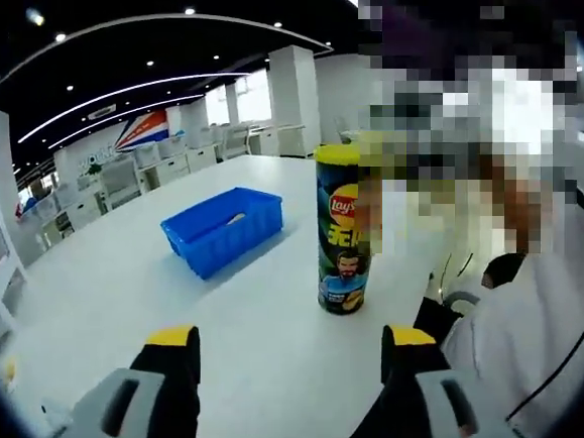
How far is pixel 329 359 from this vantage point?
208 millimetres

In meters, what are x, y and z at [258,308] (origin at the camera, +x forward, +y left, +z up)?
(0.289, 0.049, -0.130)

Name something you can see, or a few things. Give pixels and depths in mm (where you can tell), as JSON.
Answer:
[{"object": "white bench", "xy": [253, 326], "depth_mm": 260}, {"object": "blue box", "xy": [223, 227]}]

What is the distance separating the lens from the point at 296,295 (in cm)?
30.7

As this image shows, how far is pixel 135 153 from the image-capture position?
1.751 m

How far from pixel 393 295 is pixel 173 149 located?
2551 mm

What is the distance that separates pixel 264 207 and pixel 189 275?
0.648 feet

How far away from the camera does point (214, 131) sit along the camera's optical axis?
2482mm

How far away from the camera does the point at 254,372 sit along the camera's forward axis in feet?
0.650

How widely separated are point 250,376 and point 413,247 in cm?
36.4

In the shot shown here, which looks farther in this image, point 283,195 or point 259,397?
point 283,195

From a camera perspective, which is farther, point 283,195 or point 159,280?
point 283,195

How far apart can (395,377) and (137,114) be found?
801.3 cm

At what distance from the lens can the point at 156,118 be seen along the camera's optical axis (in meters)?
5.531

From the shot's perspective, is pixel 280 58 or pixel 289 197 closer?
pixel 289 197

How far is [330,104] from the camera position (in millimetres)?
4337

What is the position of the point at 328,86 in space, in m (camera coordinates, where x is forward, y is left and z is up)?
(4.178, -0.836, 3.064)

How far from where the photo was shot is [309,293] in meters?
0.308
